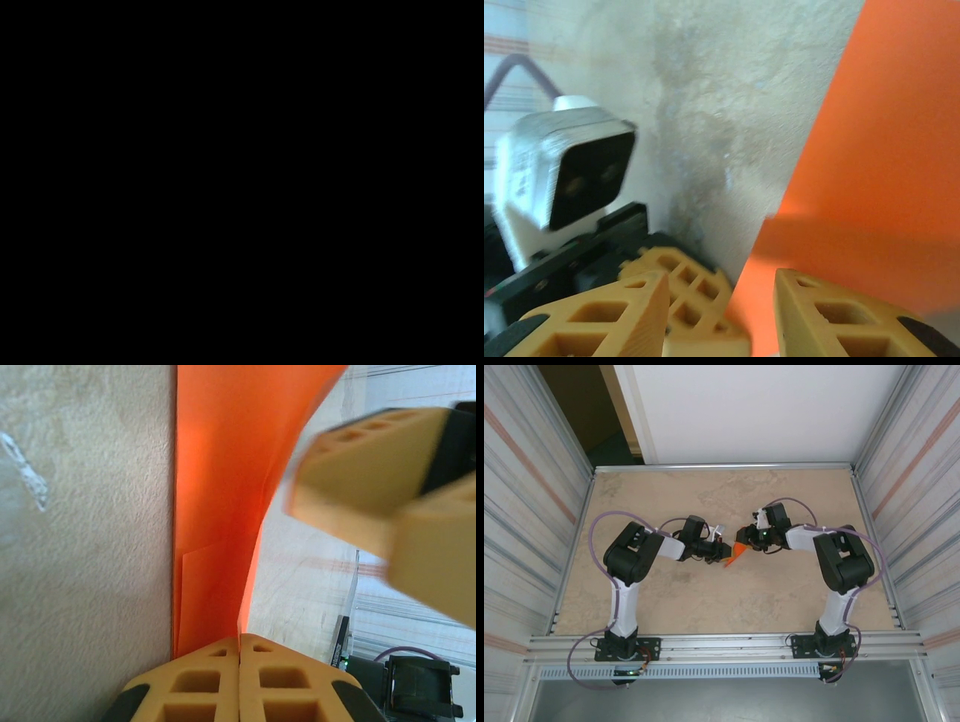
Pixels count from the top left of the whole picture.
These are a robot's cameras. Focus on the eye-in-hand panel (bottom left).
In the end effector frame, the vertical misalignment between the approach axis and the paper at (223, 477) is 49 millimetres up.
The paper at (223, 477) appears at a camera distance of 94 millimetres.
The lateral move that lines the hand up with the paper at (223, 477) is 5 millimetres to the left.
